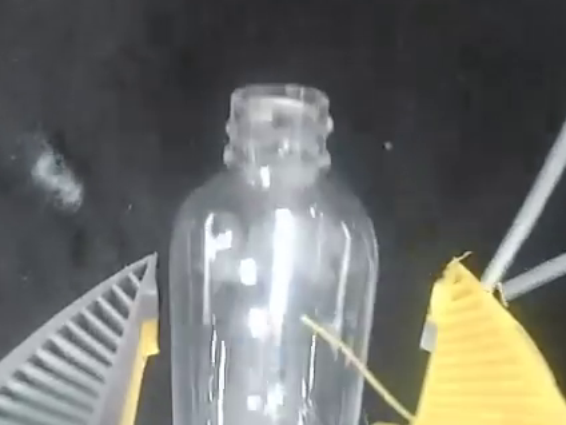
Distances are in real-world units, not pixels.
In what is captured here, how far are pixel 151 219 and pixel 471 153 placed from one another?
7.6cm

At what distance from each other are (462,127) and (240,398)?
0.250ft

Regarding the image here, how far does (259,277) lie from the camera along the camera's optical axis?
4.42 inches

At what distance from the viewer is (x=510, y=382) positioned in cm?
9.7

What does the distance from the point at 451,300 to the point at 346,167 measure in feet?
0.127

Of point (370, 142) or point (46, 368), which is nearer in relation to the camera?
point (46, 368)

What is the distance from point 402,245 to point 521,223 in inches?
1.11

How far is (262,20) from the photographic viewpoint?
12.6cm

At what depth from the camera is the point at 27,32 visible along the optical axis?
0.122 metres

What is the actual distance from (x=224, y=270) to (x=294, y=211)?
0.017m

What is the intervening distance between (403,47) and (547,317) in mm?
82

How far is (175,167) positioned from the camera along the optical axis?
0.138m

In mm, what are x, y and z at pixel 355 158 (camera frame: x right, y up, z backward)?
(17, 12, -141)

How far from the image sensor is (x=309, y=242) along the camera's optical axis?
113mm

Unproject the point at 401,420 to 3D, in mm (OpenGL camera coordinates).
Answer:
(32, -57, -175)

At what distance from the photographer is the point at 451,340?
108 mm

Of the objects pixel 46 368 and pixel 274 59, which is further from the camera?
pixel 274 59

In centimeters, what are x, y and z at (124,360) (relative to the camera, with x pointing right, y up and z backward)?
(-2.7, -2.5, -10.4)

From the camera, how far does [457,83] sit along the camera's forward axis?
5.33 inches

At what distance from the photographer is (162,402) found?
169mm

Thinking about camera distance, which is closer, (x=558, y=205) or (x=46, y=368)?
(x=46, y=368)
